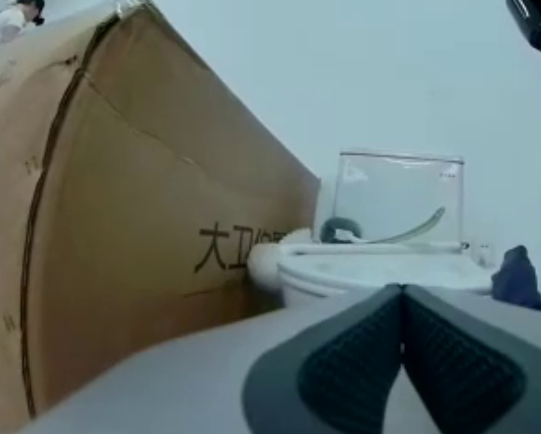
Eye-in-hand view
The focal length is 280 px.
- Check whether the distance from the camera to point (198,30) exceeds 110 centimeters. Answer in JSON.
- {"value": true}
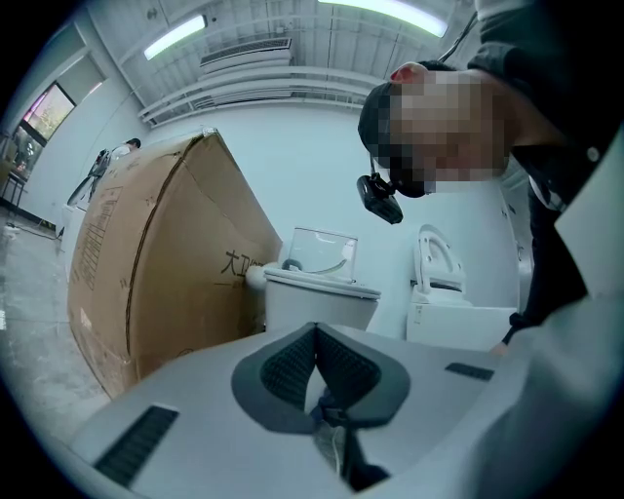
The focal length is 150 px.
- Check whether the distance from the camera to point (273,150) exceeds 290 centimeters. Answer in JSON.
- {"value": false}
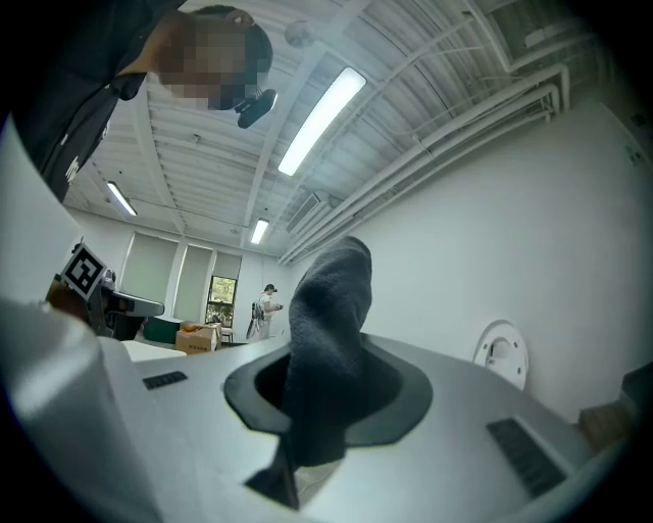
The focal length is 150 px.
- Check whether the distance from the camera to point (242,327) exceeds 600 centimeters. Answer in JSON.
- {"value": false}
